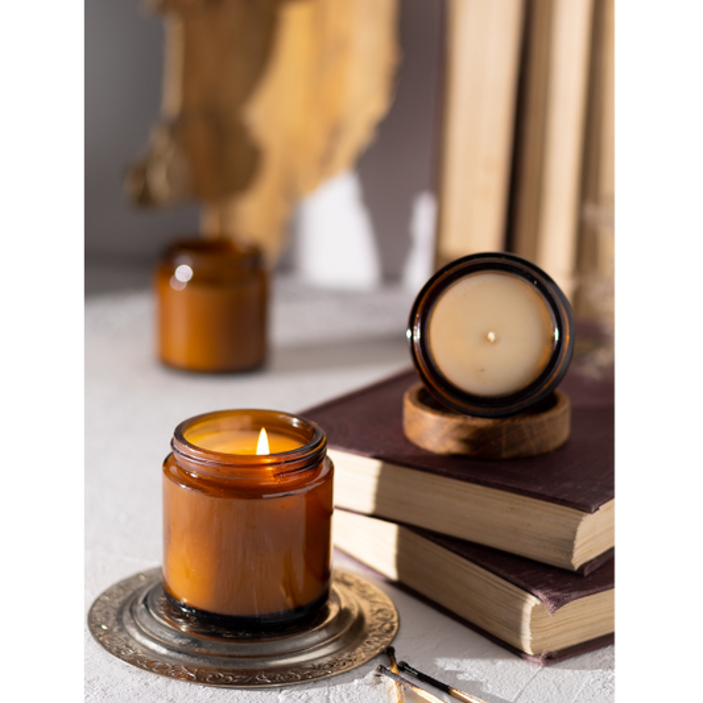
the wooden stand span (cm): 6
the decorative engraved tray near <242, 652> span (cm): 11
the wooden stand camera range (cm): 59
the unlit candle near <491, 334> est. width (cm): 5
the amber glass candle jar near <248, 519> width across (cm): 6
